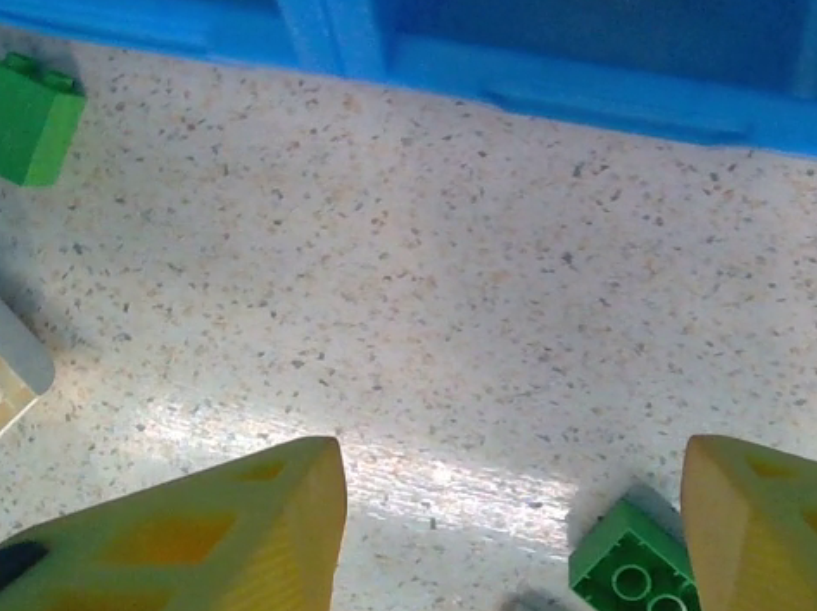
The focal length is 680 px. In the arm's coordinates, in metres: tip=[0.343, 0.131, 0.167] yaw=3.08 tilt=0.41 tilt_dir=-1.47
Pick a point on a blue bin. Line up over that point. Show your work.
Blue bin: at (638, 95)
Spot straight below the gripper: (539, 291)
Gap right in the image ≈ 0.028 m
Gap up in the image ≈ 0.064 m
Image right, in the arm's axes = (cos(yaw), sin(yaw)) = (cos(3.08), sin(3.08)) = (-0.998, 0.062)
Image up, in the arm's axes = (-sin(yaw), cos(yaw)) = (-0.062, -0.998)
Move = gap right × image right + gap up × image up = 0.028 × (-0.998, 0.062) + 0.064 × (-0.062, -0.998) = (-0.032, -0.062) m
New position = tip + move = (0.343, 0.131) + (-0.032, -0.062) = (0.311, 0.069) m
Length of the move = √((-0.032)² + (-0.062)²) = 0.070 m
Lined up to begin with (within 0.02 m)? 0.070 ≥ 0.02, so no
